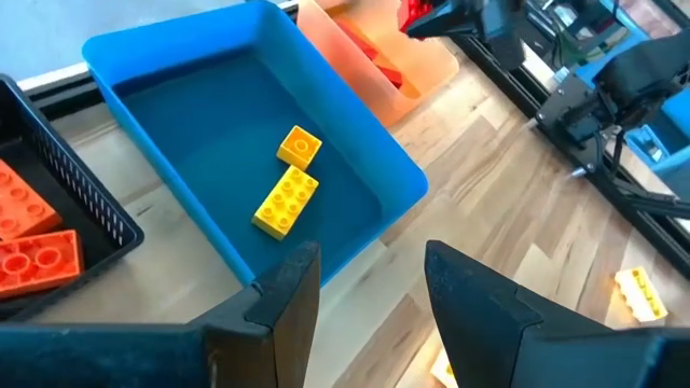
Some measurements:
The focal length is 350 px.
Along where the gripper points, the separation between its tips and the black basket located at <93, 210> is 0.142 metres.
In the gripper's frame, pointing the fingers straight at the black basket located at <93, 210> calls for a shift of 0.201 metres to the left and 0.042 metres down.
